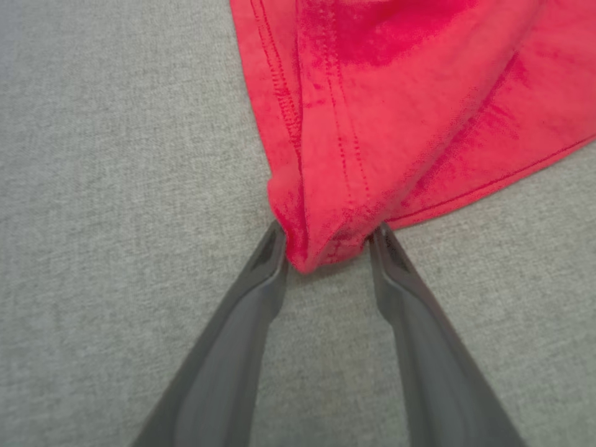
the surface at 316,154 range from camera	0.12 metres
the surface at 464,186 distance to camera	0.12 metres
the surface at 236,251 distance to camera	0.11 metres
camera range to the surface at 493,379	0.09 metres
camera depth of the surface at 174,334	0.10 metres
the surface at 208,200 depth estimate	0.11 metres
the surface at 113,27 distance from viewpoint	0.16 metres
